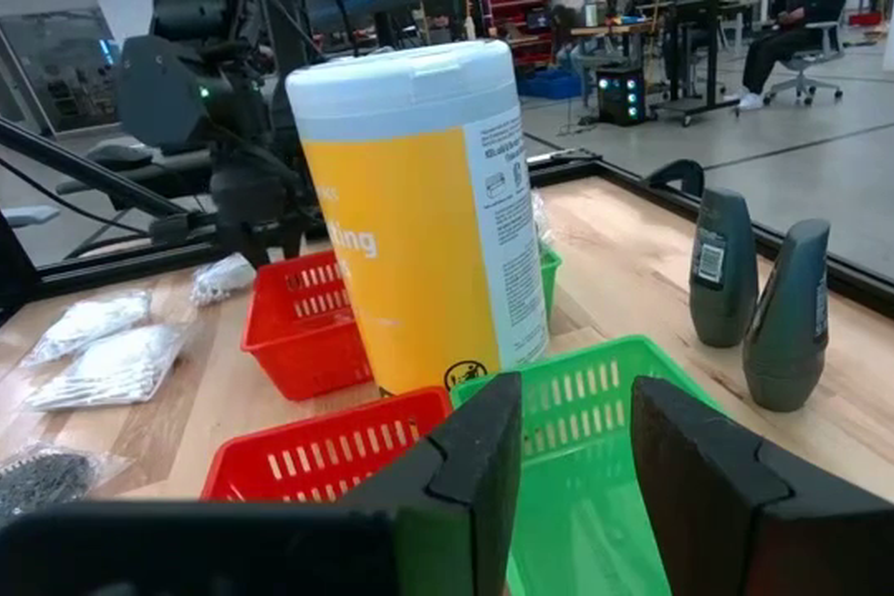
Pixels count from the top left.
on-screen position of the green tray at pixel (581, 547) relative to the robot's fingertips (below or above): below
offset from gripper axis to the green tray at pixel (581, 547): 1.5 cm to the right and 14.0 cm down
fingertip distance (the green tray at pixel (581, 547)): 17.1 cm
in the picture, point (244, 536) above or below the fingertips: below
